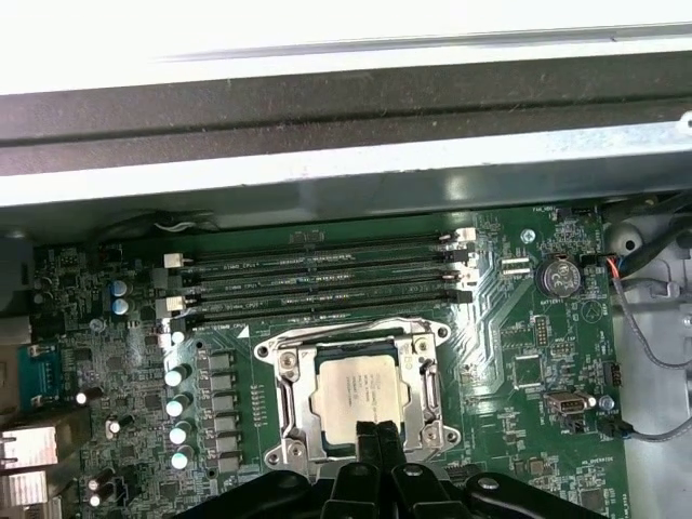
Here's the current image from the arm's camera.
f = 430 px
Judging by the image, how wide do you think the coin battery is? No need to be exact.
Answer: It measures about 24 mm.
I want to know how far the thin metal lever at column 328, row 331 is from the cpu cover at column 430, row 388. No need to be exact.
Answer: Looks like 60 mm.
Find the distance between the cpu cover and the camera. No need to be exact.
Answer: I'd estimate 220 mm.
